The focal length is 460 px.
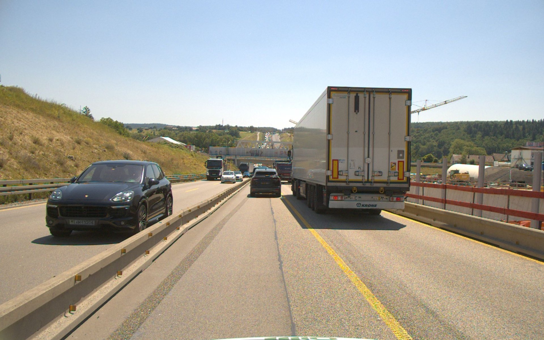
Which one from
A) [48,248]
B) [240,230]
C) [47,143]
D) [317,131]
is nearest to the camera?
[48,248]

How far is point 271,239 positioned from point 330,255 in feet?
7.11

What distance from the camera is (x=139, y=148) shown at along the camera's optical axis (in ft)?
238

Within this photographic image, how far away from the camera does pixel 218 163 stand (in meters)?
71.0

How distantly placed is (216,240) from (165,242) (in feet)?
4.81

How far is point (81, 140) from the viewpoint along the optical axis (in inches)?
1821

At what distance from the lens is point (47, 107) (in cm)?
5063

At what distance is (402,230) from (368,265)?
4919mm

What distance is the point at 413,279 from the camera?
21.6ft

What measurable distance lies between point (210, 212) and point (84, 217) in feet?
17.9

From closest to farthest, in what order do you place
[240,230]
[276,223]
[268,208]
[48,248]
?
1. [48,248]
2. [240,230]
3. [276,223]
4. [268,208]

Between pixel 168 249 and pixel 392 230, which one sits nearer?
pixel 168 249

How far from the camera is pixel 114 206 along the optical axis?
1002 centimetres

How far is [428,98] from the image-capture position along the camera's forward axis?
13.5 metres

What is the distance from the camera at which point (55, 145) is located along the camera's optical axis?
38831mm

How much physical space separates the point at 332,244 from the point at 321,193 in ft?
21.4

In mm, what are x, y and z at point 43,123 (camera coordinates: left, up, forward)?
(22062, 3903, 43262)

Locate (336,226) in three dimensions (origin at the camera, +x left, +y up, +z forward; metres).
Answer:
(-1.70, -1.61, 12.97)

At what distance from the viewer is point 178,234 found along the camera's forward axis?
32.2ft

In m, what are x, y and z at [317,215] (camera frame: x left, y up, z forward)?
(-1.43, -1.58, 15.82)

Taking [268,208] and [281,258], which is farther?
[268,208]

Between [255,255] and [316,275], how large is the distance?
1.72 metres

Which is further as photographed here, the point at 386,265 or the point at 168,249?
the point at 168,249
